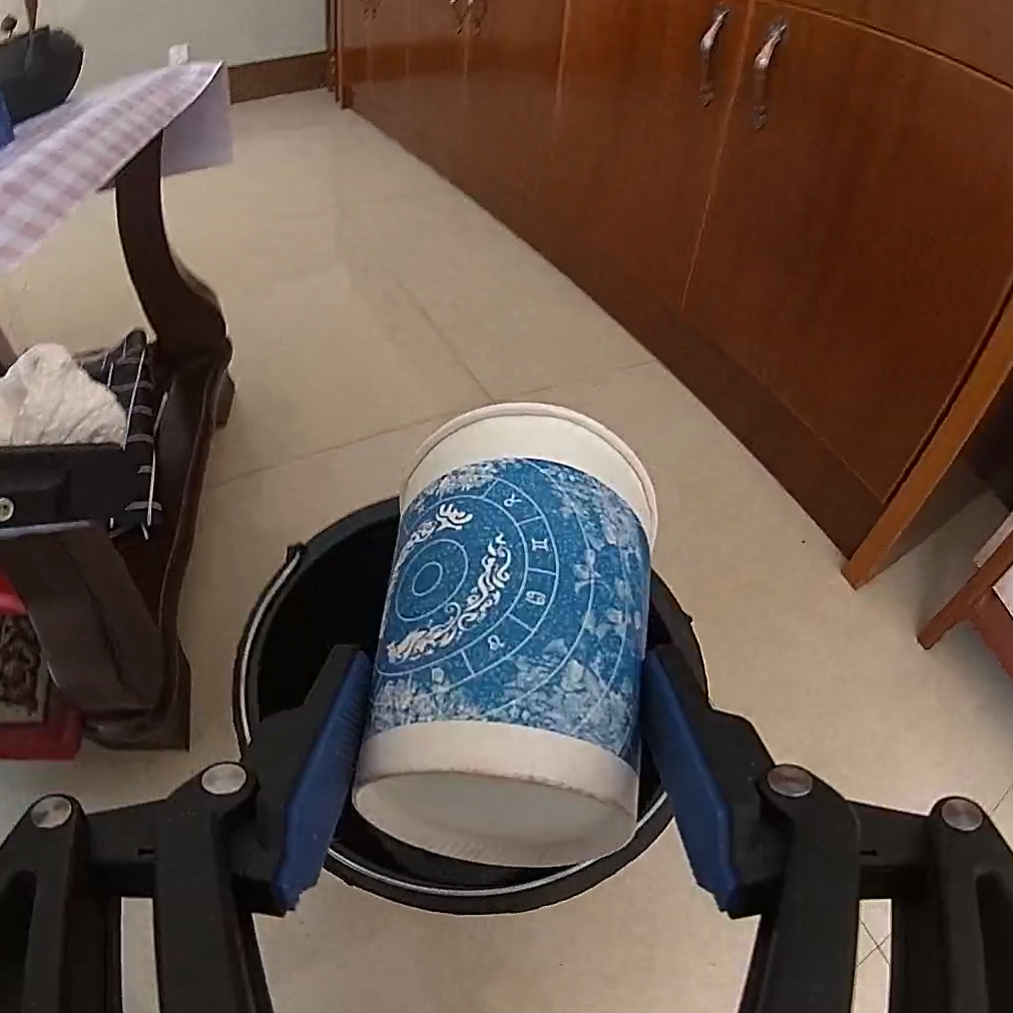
Which way does the black bucket at column 321, row 602 need to move relative to the camera to reach the paper cup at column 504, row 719, farther or closer?
Answer: Closer
Keeping the paper cup where it is, which way must the black bucket at column 321, row 602 be moved to reach it, right or left?
Answer: Right
Is the paper cup small enough across to fit between gripper fingers set to 11 cm?
Answer: Yep
